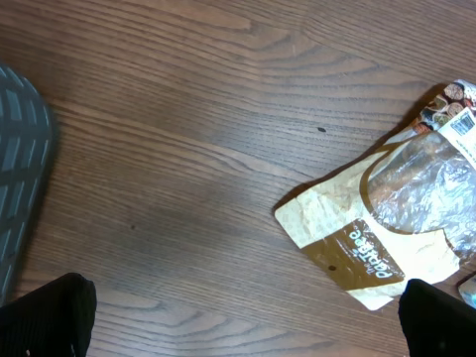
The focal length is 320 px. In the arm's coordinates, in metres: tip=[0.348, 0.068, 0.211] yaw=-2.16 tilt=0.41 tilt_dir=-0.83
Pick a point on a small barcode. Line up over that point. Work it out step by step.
Small barcode: pixel (463, 124)
Going straight down, the gripper lands at: (221, 202)
Gap right in the picture: about 0.217 m
Gap up in the picture: about 0.075 m
Picture right, in the arm's axes = (cos(yaw), sin(yaw)) = (cos(-2.16), sin(-2.16)) = (-0.556, -0.831)
Picture up, in the arm's axes = (-sin(yaw), cos(yaw)) = (0.831, -0.556)
Move = gap right * picture right + gap up * picture up = 0.217 * (-0.556, -0.831) + 0.075 * (0.831, -0.556) = (-0.058, -0.222) m
New position = tip + move = (0.348, 0.068) + (-0.058, -0.222) = (0.290, -0.154) m
Distance to move = sqrt((-0.058)^2 + (-0.222)^2) = 0.229 m
Lined up to begin with (within 0.02 m)? 0.229 >= 0.02, so no
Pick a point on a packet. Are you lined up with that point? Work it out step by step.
Packet: pixel (390, 223)
Going straight down, the gripper lands at: (221, 202)
Gap right in the picture: about 0.145 m
Gap up in the picture: about -0.012 m
Picture right, in the arm's axes = (cos(yaw), sin(yaw)) = (cos(-2.16), sin(-2.16)) = (-0.556, -0.831)
Picture up, in the arm's axes = (-sin(yaw), cos(yaw)) = (0.831, -0.556)
Move = gap right * picture right + gap up * picture up = 0.145 * (-0.556, -0.831) + (-0.012) * (0.831, -0.556) = (-0.091, -0.114) m
New position = tip + move = (0.348, 0.068) + (-0.091, -0.114) = (0.257, -0.046) m
Distance to move = sqrt((-0.091)^2 + (-0.114)^2) = 0.146 m
Lined up (within 0.02 m)? 0.146 >= 0.02, so no
